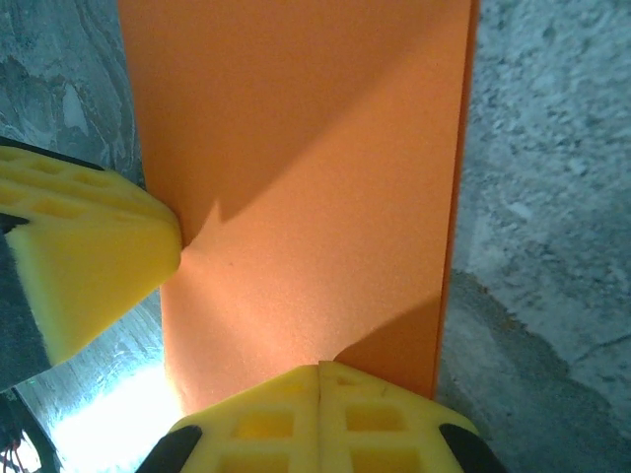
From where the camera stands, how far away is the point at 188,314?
12.7cm

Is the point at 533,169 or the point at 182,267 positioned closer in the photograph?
the point at 533,169

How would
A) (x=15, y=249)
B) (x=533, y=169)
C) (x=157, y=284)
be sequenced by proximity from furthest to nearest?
(x=157, y=284) → (x=15, y=249) → (x=533, y=169)

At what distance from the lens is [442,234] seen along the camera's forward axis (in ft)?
0.218

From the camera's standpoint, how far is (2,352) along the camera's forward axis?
8.5 centimetres

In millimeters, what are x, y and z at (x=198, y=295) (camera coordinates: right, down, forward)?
(-37, 18, 120)

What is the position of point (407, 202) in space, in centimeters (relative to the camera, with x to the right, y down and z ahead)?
(1.6, -0.6, 6.9)

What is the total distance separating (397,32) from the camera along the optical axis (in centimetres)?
6.2

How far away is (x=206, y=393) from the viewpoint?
0.133 m

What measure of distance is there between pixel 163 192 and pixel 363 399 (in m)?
0.086

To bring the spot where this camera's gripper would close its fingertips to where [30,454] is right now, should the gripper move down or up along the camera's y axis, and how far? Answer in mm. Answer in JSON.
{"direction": "down", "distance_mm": 174}

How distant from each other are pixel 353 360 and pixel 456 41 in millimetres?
65

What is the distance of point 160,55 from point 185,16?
15 millimetres

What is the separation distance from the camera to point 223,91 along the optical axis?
9.2cm

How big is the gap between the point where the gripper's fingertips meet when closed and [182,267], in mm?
58

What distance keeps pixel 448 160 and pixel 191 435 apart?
61mm

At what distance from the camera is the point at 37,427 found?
1.166 ft

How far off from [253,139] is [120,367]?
14.9 centimetres

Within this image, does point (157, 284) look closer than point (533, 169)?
No

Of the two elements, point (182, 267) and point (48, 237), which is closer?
point (48, 237)

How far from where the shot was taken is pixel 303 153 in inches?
3.18

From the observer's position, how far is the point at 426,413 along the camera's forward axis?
6.6 cm

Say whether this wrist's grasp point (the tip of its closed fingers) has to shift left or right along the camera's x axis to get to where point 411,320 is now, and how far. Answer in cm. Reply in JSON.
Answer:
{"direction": "right", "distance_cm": 1.7}

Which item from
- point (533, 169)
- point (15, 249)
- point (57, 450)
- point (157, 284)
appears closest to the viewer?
point (533, 169)

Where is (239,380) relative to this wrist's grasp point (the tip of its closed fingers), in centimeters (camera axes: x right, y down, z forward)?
(-2.5, 0.9, 2.5)

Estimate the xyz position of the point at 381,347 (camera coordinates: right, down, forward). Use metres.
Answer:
(0.013, 0.023, 0.080)
